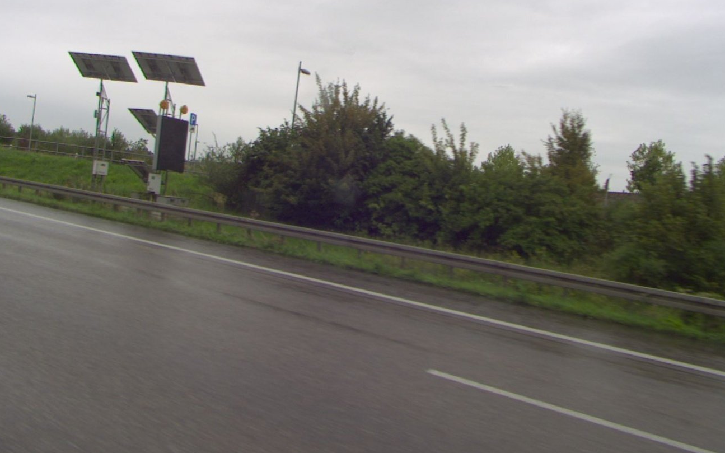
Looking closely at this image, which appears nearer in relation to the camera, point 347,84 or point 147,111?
point 347,84

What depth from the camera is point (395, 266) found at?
655 inches

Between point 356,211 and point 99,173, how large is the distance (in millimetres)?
12041

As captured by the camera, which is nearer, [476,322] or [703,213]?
[476,322]

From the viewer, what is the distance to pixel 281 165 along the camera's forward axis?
69.8 ft

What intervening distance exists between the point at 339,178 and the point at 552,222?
7.58m

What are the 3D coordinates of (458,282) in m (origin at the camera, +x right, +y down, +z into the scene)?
(2.23, 1.25, 12.94)

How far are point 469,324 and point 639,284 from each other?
7330mm

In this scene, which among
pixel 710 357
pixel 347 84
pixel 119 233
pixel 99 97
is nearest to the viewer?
pixel 710 357

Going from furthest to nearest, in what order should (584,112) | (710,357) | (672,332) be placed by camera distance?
(584,112) > (672,332) > (710,357)

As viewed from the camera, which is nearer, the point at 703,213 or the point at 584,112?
the point at 703,213

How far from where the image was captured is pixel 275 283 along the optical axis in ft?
32.1

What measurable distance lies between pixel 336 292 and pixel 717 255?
31.1 ft

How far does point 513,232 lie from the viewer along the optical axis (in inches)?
666

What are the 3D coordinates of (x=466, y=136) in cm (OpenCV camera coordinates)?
(355, -297, 1897)

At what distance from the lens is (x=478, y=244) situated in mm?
18412

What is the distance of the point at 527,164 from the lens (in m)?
19.4

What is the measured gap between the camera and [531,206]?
17.3m

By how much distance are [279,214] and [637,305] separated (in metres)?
12.5

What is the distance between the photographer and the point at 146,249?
12060mm

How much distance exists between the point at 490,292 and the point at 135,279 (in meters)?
7.56

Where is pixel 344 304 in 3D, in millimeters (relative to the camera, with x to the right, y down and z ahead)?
(-296, 1173, 8655)

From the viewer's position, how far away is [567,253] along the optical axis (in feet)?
53.7
